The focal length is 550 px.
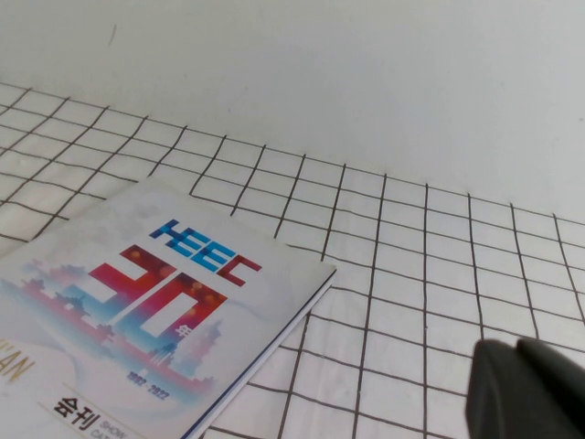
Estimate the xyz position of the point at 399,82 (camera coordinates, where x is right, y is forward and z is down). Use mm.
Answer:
(109, 559, -149)

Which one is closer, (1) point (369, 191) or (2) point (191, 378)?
(2) point (191, 378)

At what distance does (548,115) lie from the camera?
21.69 inches

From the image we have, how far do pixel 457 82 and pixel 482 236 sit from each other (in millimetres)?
155

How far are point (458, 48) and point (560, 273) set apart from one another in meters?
0.237

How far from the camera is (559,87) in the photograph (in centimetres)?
53.1

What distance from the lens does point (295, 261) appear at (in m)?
0.482

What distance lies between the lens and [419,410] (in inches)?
15.37

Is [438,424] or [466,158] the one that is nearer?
[438,424]

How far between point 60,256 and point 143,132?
0.716 ft

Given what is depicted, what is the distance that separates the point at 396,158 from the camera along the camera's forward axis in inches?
24.16

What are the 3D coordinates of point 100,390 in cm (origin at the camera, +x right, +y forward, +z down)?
(-11.9, 35.0, 9.9)

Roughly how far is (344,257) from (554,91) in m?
0.258

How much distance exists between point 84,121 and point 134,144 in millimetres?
69

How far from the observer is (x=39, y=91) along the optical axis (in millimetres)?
643

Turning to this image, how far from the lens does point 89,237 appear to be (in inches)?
18.09

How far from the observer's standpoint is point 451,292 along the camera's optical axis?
49.3cm

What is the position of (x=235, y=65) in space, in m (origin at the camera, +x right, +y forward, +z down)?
(-0.058, 0.582, -0.174)

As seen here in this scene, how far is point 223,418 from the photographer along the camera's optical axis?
0.359m

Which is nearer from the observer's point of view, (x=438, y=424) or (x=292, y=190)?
(x=438, y=424)

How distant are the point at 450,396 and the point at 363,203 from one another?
0.232m
